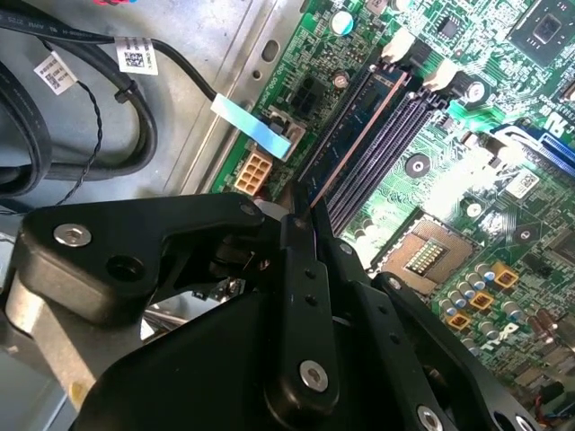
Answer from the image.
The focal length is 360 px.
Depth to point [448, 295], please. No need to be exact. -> Roughly 21 cm from the viewpoint.
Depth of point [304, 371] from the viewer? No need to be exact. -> Roughly 6 cm.
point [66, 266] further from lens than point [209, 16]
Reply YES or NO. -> NO
